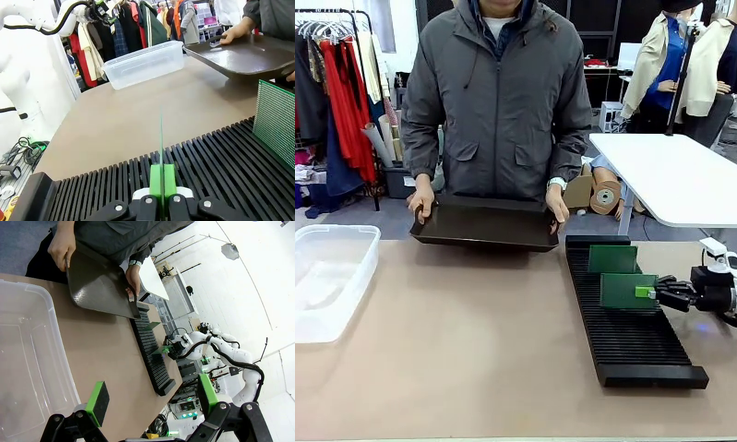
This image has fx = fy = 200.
the surface at (165, 12) range from camera (cm):
393.2
camera-to-surface at (210, 8) distance (cm):
753.4
depth to the shallow black tray at (248, 54) (cm):
50.6
nearer to lens (the surface at (4, 161) / the surface at (199, 70)):
surface at (199, 70)
direct distance the shallow black tray at (248, 54)–the surface at (83, 160) (cm):
49.8
the surface at (65, 134) z distance from camera (cm):
50.7
the surface at (65, 134) ↔ the surface at (165, 12) distance (cm):
407.8
